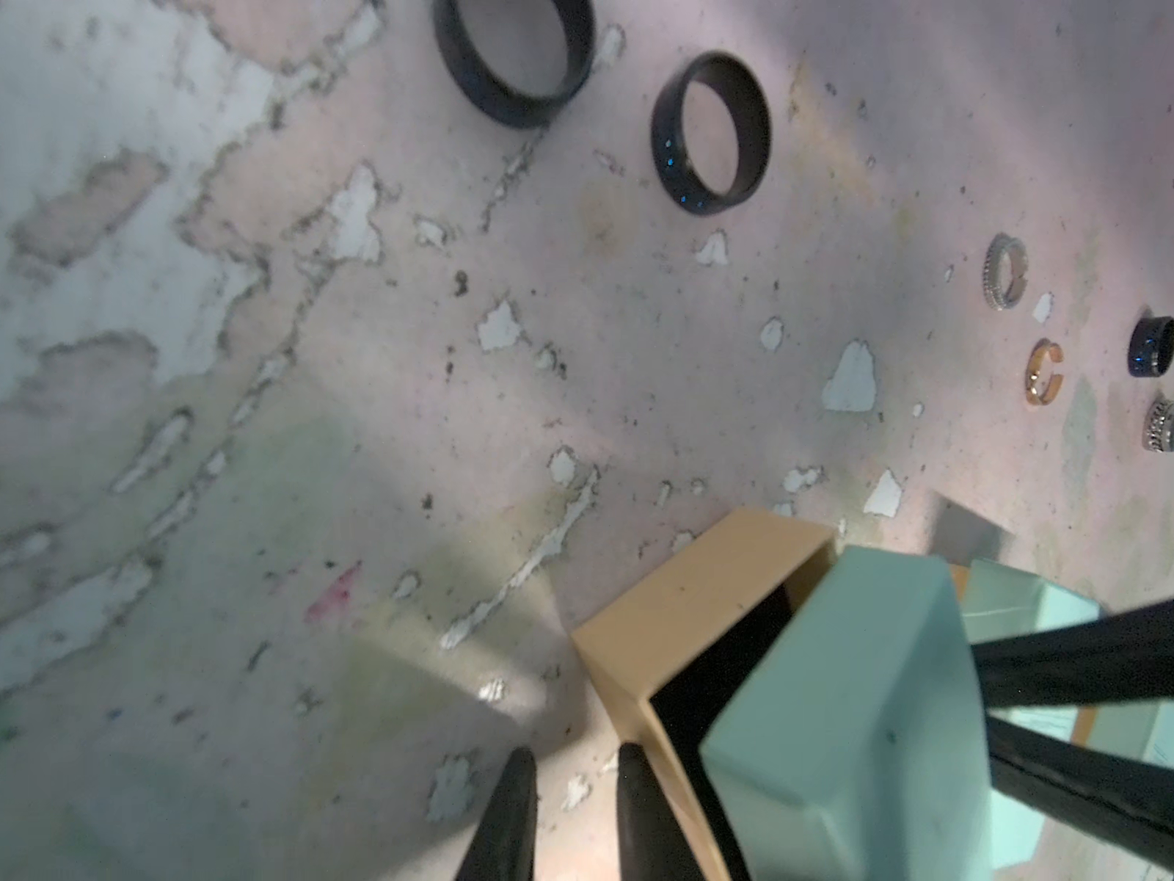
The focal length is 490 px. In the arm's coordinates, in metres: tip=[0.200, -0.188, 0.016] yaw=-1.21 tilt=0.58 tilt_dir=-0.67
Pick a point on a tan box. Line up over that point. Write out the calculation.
Tan box: pixel (691, 595)
Spot straight below the gripper: (566, 740)
Error right in the image: about 0.020 m
Error up in the image: about 0.029 m
Image right, in the arm's axes = (cos(yaw), sin(yaw)) = (cos(-1.21), sin(-1.21)) = (0.353, -0.936)
Image up, in the arm's axes = (-sin(yaw), cos(yaw)) = (0.936, 0.353)
Move = error right * image right + error up * image up = 0.020 * (0.353, -0.936) + 0.029 * (0.936, 0.353) = (0.034, -0.008) m
Goal = tip + move = (0.200, -0.188) + (0.034, -0.008) = (0.234, -0.196) m
Distance to move = sqrt(0.034^2 + (-0.008)^2) = 0.035 m
Lined up before moving (within 0.02 m)? 0.035 >= 0.02, so no
